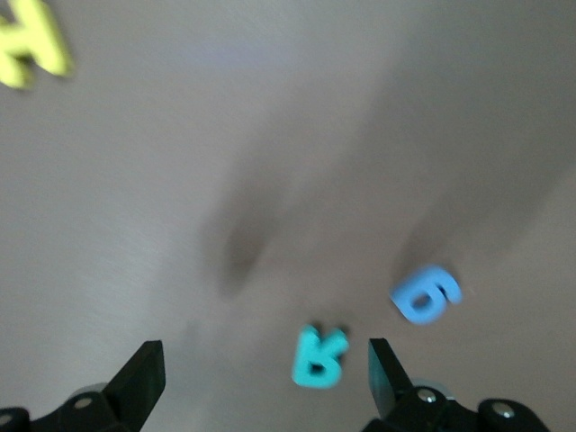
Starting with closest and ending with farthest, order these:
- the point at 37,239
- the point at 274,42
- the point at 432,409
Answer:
the point at 432,409 < the point at 274,42 < the point at 37,239

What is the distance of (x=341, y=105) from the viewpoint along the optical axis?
0.551ft

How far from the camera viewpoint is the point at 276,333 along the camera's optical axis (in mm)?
197

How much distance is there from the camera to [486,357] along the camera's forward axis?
0.201 metres

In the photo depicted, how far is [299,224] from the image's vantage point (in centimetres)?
18.2

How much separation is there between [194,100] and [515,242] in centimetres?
18.1

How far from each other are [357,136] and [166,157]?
0.095 metres

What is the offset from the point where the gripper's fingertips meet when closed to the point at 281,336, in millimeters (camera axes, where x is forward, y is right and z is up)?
(34, 6, -8)

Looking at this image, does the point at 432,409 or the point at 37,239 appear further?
the point at 37,239

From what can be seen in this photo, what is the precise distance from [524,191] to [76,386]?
10.78 inches

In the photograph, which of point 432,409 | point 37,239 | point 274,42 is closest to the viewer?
point 432,409

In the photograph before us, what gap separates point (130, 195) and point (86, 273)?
5.1cm

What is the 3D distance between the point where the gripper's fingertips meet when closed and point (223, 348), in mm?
47

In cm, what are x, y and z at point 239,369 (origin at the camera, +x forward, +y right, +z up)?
(20.3, -2.9, -8.9)

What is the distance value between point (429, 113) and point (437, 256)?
0.075 m

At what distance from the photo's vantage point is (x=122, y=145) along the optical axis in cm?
17.1

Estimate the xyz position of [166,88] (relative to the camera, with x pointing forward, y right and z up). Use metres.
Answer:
(0.165, -0.059, 0.062)

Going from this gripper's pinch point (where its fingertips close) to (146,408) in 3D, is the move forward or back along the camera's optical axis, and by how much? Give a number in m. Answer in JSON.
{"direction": "back", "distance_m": 0.033}

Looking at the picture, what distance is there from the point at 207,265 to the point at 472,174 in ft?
0.477

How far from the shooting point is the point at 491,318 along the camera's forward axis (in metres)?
0.196

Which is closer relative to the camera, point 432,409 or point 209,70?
point 432,409

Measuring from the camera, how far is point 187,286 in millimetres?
190

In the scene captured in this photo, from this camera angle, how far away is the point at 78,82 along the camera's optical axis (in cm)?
16.4

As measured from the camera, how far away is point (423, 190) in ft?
0.584

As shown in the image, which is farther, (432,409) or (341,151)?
(341,151)

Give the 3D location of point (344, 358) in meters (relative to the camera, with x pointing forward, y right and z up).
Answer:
(0.201, 0.031, -0.082)

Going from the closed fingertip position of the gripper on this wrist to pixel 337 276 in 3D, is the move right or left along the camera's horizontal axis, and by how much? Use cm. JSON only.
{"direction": "right", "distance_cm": 3.6}
